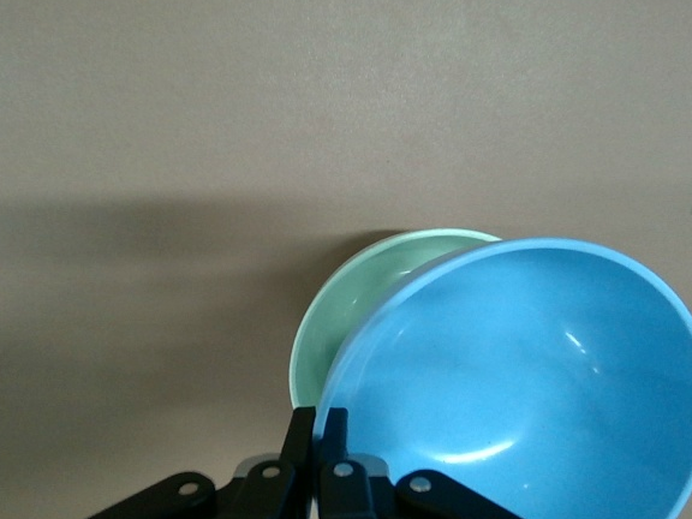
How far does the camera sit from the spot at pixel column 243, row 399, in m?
0.27

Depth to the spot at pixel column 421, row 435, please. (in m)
0.17

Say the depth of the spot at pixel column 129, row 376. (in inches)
10

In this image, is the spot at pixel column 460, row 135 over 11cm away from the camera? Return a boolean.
true

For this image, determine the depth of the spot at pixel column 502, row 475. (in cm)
17

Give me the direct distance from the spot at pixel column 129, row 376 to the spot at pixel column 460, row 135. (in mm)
220

